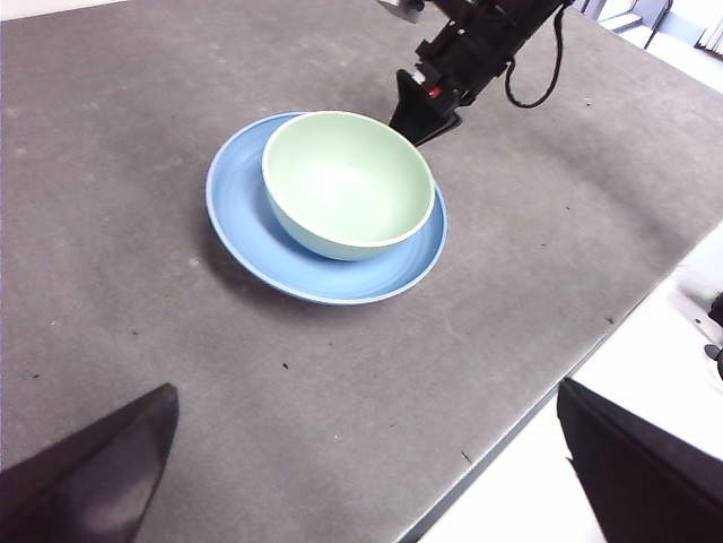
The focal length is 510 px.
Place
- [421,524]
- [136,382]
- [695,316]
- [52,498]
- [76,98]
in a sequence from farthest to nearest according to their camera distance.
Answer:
[76,98], [695,316], [136,382], [421,524], [52,498]

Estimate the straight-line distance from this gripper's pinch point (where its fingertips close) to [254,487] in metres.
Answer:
0.27

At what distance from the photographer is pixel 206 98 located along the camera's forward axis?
0.63 meters

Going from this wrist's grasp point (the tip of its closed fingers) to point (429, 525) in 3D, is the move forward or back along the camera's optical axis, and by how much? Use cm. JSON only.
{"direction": "forward", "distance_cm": 23.9}

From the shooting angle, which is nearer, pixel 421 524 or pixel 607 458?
pixel 607 458

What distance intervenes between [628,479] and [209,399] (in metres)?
0.35

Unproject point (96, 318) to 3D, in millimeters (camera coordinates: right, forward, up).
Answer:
(-222, 418, -38)

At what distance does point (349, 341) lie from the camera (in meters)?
0.44

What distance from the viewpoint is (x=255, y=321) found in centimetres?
43.8

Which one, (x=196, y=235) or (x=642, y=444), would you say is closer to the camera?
(x=642, y=444)

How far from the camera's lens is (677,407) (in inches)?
17.87

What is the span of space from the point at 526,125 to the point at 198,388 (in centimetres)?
55.8

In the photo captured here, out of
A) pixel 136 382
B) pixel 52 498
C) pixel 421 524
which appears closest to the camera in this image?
pixel 52 498

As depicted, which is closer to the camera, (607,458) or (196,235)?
(607,458)

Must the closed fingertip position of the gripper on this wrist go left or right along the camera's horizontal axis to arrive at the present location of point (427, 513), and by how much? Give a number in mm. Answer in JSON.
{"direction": "right", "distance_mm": 40}

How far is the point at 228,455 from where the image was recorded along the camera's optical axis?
0.37m

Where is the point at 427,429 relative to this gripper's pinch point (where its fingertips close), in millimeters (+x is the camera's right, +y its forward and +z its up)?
(44, 280, -94)

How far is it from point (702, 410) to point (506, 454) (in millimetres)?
195

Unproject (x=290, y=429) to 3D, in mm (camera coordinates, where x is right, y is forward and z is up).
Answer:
(-59, 385, -118)

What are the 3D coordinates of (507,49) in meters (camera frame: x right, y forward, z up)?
(0.126, 0.473, 0.205)

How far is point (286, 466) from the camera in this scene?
1.207 ft

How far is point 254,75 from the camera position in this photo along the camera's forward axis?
0.69 metres

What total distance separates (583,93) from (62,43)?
739mm

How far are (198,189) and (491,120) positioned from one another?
40.6 cm

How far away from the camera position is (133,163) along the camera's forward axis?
0.54 metres

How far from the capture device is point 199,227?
49.6cm

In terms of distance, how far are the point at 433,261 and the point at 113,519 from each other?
0.36 m
